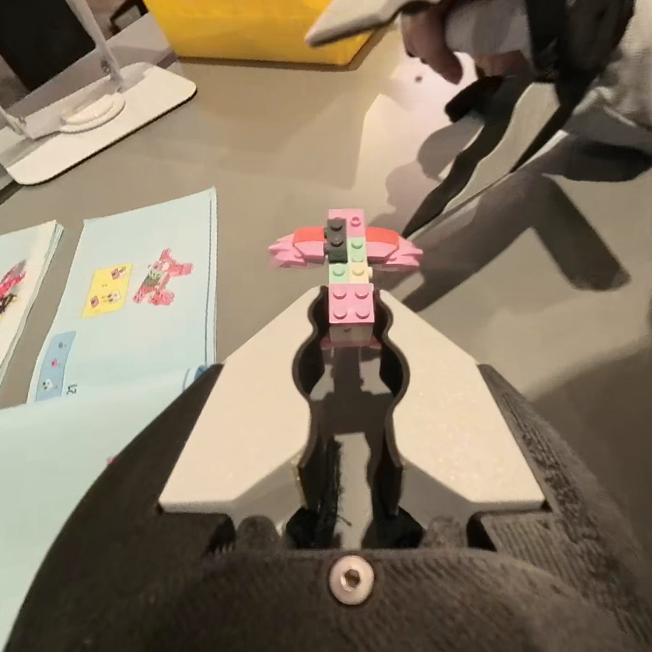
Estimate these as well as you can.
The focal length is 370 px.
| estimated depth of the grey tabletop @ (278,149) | 37.1 centimetres |
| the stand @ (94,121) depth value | 45.2 centimetres |
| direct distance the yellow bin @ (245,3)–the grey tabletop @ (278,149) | 20.1 centimetres |
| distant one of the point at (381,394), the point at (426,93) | the point at (426,93) |
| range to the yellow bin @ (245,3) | 42.7 centimetres |
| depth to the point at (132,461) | 7.3 centimetres |
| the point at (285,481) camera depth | 6.8 centimetres |
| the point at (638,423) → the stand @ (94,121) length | 58.4 centimetres |
